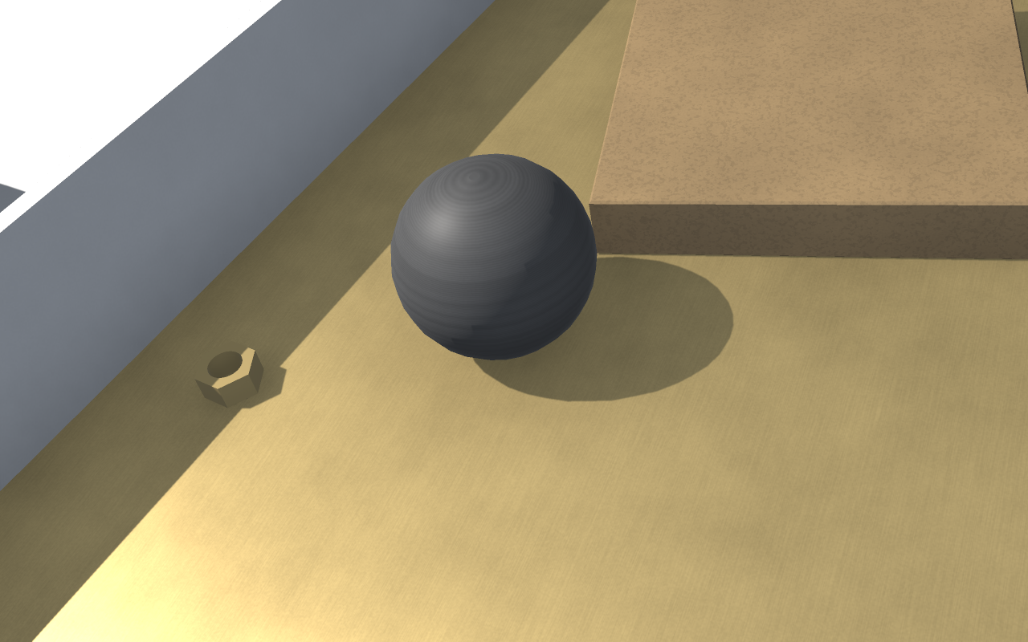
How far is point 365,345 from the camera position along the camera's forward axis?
397 mm

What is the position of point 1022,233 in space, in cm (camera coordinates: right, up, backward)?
(16.4, 2.8, -36.6)

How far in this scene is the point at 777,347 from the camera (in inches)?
14.39

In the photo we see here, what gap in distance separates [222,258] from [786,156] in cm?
21.4

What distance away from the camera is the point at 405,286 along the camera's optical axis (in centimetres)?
35.1

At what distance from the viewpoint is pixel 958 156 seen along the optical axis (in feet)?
1.243

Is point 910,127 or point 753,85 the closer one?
point 910,127

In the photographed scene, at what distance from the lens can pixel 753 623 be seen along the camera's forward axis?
0.982 ft

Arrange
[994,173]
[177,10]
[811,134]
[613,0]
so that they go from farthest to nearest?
1. [177,10]
2. [613,0]
3. [811,134]
4. [994,173]

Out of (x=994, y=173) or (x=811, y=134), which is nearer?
(x=994, y=173)

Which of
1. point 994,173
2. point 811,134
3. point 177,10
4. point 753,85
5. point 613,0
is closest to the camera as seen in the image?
point 994,173

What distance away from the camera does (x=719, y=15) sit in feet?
1.519

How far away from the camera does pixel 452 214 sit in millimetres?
339

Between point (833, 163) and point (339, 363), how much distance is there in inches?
7.20

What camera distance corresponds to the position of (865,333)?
0.364 meters

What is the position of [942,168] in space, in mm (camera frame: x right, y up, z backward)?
(142, 51, -376)

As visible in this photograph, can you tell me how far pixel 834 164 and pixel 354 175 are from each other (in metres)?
0.194

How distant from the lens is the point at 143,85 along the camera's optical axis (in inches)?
21.35

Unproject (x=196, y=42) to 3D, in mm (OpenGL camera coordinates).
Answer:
(-158, 138, -563)

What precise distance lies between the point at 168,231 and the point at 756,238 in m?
0.210

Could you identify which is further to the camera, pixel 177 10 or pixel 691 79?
pixel 177 10

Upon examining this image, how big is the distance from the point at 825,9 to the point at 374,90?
0.623ft

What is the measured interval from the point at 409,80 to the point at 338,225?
0.315ft
